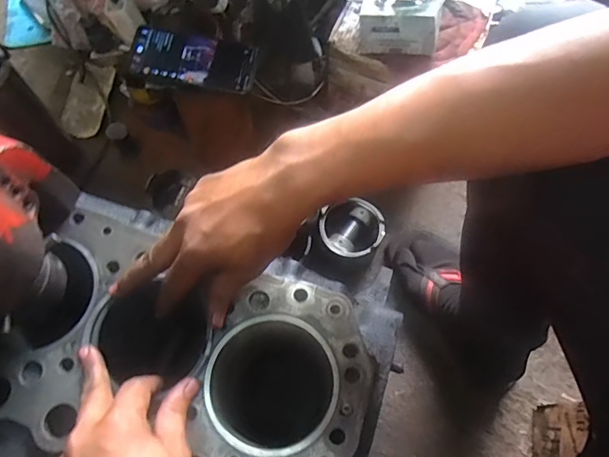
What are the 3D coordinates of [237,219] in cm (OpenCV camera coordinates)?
(-4.7, -0.6, 30.7)

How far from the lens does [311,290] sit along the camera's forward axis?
37.0 centimetres

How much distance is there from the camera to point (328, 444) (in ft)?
1.068

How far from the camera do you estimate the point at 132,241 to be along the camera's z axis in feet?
1.281

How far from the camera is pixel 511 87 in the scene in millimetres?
256

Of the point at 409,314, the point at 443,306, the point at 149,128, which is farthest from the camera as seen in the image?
the point at 149,128

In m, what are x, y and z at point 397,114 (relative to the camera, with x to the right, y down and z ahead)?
(0.059, -0.072, 0.280)

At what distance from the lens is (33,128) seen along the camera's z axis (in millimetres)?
669

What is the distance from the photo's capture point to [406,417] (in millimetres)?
616

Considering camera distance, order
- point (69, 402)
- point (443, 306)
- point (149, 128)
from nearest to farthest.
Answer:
point (69, 402)
point (443, 306)
point (149, 128)

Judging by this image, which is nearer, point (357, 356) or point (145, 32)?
point (357, 356)

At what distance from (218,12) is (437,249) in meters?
0.572

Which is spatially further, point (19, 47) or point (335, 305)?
point (19, 47)

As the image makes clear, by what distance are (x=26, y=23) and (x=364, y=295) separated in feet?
2.881

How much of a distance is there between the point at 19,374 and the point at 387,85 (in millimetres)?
598

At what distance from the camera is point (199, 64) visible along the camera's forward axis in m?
0.588

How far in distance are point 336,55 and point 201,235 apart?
0.479m

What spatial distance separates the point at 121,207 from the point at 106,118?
465 mm

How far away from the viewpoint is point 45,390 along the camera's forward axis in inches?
13.46

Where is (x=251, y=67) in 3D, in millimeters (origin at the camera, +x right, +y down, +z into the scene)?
(-72, -219, 602)

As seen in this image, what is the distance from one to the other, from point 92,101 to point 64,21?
140 millimetres

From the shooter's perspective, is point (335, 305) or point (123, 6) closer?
point (335, 305)

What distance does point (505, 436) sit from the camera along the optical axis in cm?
60.6
